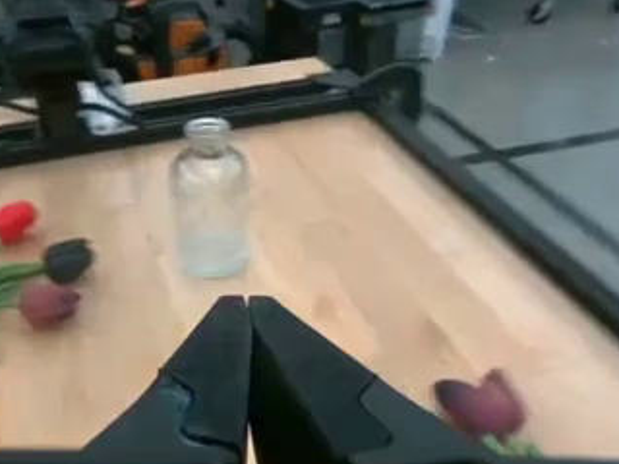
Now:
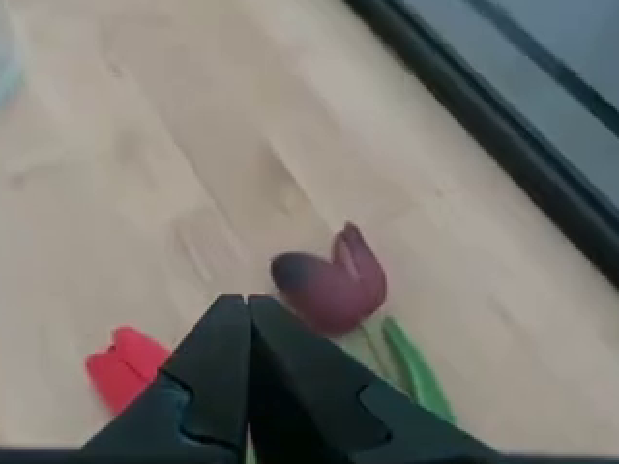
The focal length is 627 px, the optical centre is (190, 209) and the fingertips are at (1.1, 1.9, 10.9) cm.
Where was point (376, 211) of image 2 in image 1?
[518, 369]
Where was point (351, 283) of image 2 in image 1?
[495, 403]
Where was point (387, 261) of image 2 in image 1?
[527, 400]
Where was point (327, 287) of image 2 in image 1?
[476, 403]
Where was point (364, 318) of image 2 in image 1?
[507, 429]
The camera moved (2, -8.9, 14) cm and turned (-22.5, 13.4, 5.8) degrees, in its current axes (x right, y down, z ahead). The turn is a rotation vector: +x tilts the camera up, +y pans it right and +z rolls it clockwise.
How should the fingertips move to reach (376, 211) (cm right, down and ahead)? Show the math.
Match in image 1: (518, 369)
Lens distortion: small
With the camera's turn undone = (518, 369) rotated by (22.5, -13.4, -5.8) degrees = (346, 92)
Disparity in y = 92 − 211 = -119 px
Pixels from centre = 92 − 209 = -117 px
Depth = (focal length × move down − pixels from centre × move ahead) / disparity = (627 × (-8.9) − (-117) × 14) / (-119) = (-5580.3 − (-1638)) / (-119) = -3942.3 / (-119) = 33.1 cm
Right of the camera = (x − centre x) × depth / focal length = (376 − 190) × 33.1 / 627 = 9.8 cm
Down from the camera = (y − centre y) × depth / focal length = (211 − 209) × 33.1 / 627 = 0.1 cm
From the fingertips = (right, down, depth) − fingertips = (9.8, 0.1, 33.1) − (1.1, 1.9, 10.9) = (8.7, -1.8, 22.2) cm
If I closed now, would that point be between the fingertips? no
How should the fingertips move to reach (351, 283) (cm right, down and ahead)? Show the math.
Match in image 1: (495, 403)
Lens distortion: small
With the camera's turn undone = (495, 403) rotated by (22.5, -13.4, -5.8) degrees = (326, 124)
Disparity in y = 124 − 283 = -159 px
Pixels from centre = 124 − 209 = -85 px
Depth = (focal length × move down − pixels from centre × move ahead) / disparity = (627 × (-8.9) − (-85) × 14) / (-159) = (-5580.3 − (-1190)) / (-159) = -4390.3 / (-159) = 27.6 cm
Right of the camera = (x − centre x) × depth / focal length = (351 − 190) × 27.6 / 627 = 7.1 cm
Down from the camera = (y − centre y) × depth / focal length = (283 − 209) × 27.6 / 627 = 3.3 cm
From the fingertips = (right, down, depth) − fingertips = (7.1, 3.3, 27.6) − (1.1, 1.9, 10.9) = (6.0, 1.4, 16.7) cm
If I closed now, would that point be between the fingertips? no
